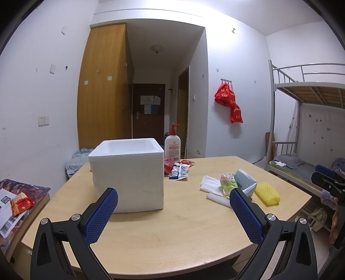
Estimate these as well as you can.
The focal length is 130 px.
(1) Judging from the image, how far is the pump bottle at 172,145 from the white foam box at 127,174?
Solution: ~0.38 m
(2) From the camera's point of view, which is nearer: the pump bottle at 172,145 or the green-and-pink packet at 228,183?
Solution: the green-and-pink packet
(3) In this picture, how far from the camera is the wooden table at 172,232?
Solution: ~0.25 m
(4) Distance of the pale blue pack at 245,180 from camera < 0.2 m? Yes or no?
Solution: no
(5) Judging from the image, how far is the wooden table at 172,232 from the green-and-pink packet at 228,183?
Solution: ~0.24 m
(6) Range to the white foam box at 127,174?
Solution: ~0.28 m
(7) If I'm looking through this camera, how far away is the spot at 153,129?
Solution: ~4.30 m
